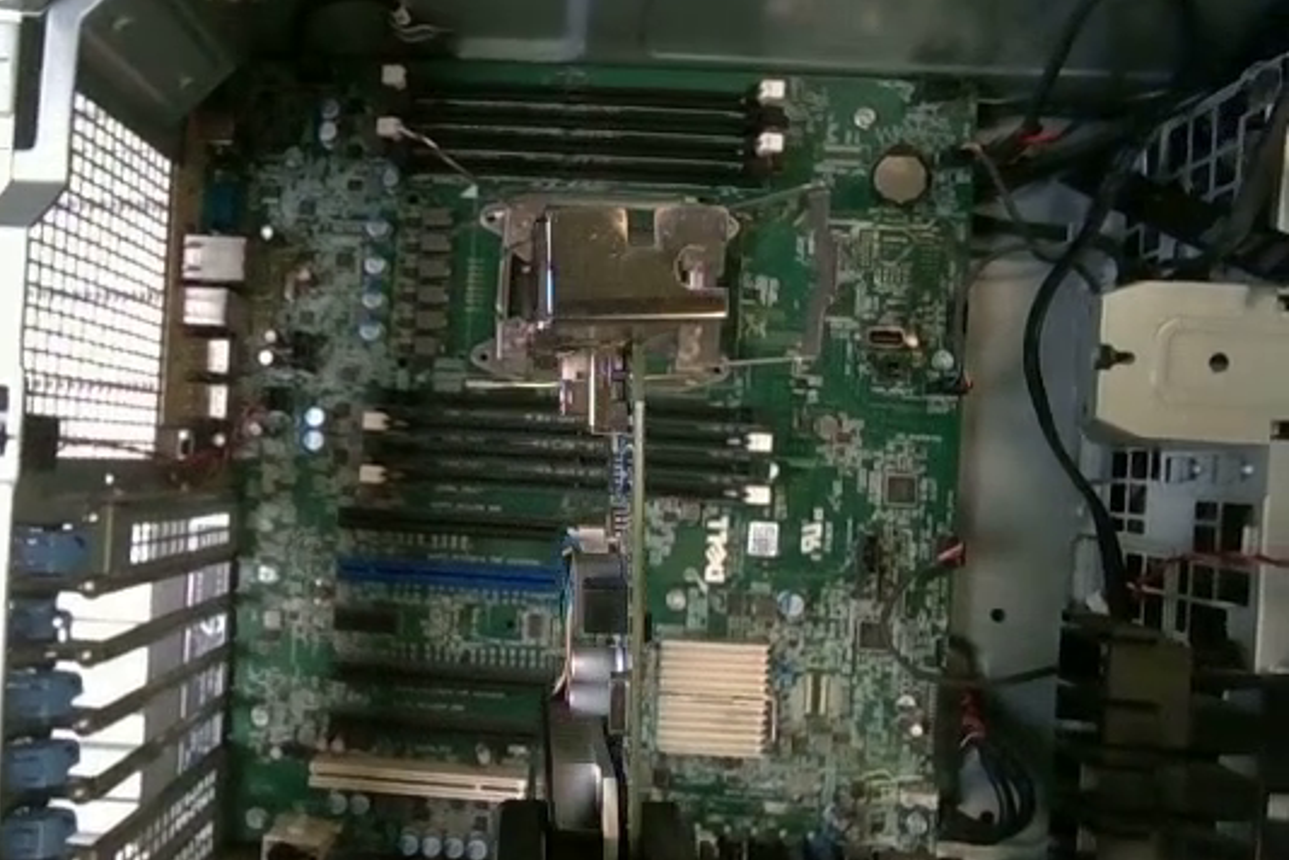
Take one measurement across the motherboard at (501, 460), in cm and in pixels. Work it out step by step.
True size ~ 28.4 cm
Edges: (240, 456), (954, 469)
Apparent size = sqrt((954 - 240)**2 + (469 - 456)**2) = 714 px
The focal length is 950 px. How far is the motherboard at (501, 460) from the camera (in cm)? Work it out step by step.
Distance = focal length * true size / apparent size = 950 * 28.4 / 714 = 37.8 cm
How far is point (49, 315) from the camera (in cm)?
26.2
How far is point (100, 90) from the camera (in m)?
0.276
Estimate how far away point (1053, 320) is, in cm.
35.8
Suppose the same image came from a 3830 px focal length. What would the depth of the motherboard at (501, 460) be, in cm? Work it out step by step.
Distance = focal length * true size / apparent size = 3830 * 28.4 / 714 = 152.3 cm
